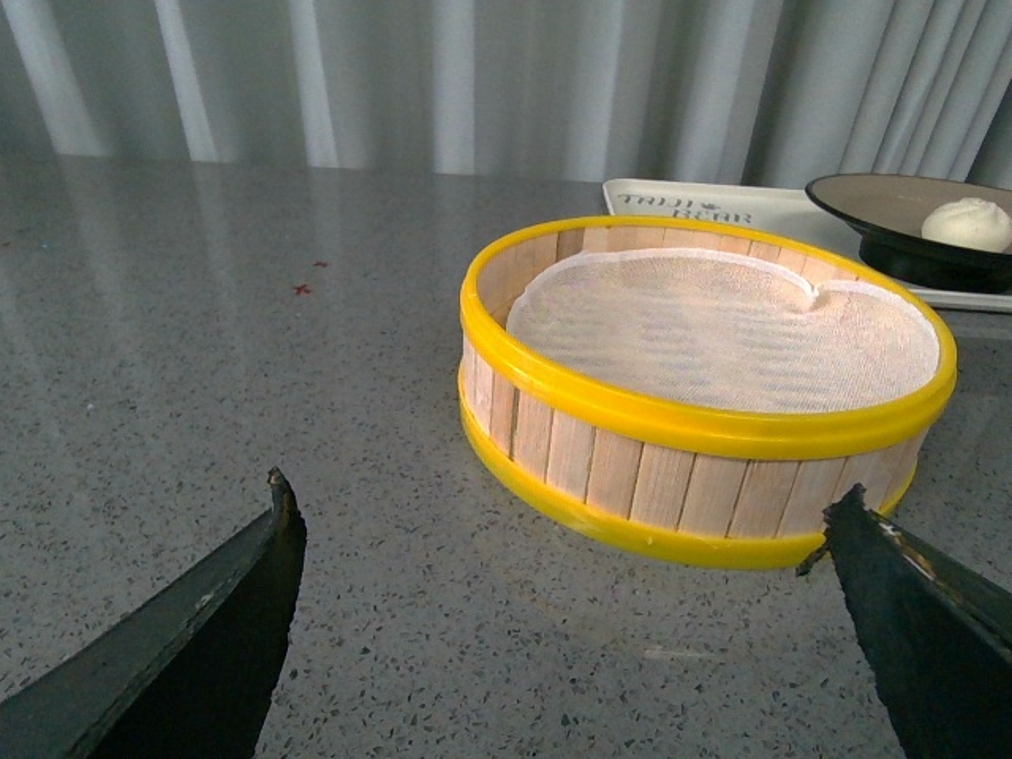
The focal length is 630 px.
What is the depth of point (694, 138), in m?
0.698
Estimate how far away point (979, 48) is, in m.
0.638
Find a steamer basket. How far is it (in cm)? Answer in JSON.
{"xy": [704, 389], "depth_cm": 29.0}
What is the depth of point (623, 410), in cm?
21.2
